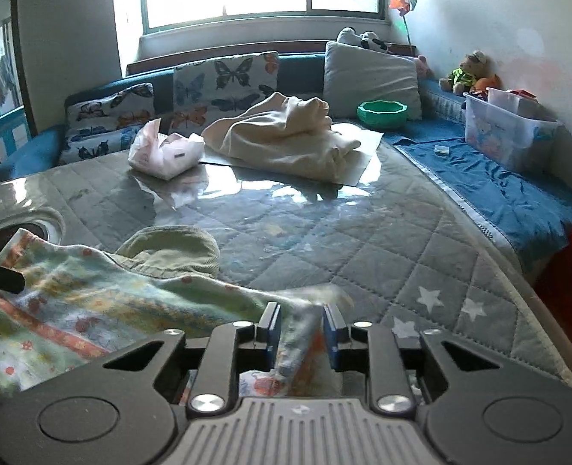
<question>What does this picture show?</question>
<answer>It shows a grey table with several crumpled fabrics on it, black gripper fingers in the foreground, and a blue bench with cushions, toys and a clear bin behind.</answer>
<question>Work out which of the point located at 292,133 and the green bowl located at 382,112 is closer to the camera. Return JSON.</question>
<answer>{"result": "point located at 292,133"}</answer>
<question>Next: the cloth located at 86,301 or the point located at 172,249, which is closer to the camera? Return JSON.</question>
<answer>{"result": "cloth"}</answer>
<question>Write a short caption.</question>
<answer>A black gripper hovers over a patterned cloth on a grey table, with a cushioned bench behind.</answer>
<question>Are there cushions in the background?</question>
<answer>Yes, several cushions rest along the seat behind the table.</answer>
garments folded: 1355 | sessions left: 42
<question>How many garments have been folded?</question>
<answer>1355 garments</answer>
